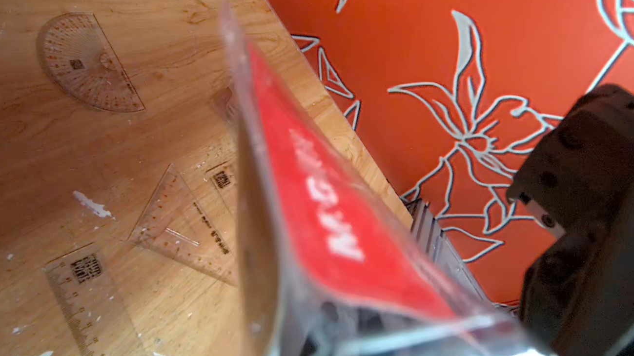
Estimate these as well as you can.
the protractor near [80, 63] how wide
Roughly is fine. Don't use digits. Five centimetres
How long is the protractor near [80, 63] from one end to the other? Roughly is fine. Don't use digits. Nine centimetres
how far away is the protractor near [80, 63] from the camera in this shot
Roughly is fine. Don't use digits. Twenty-eight centimetres
